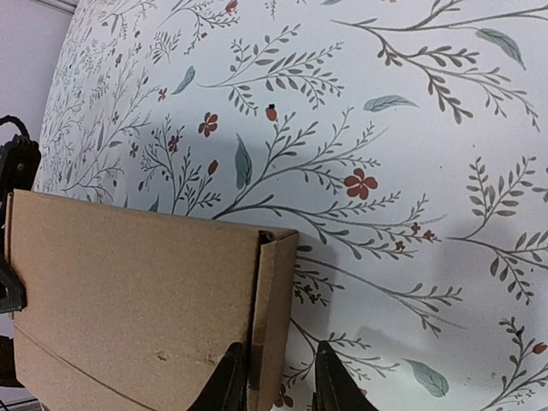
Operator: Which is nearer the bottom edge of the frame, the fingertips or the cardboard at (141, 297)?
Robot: the fingertips
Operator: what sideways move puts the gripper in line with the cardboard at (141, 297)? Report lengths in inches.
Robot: 2.2 inches left
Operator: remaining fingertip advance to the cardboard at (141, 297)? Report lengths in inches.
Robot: 0.8 inches
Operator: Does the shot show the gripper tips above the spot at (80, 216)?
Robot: no
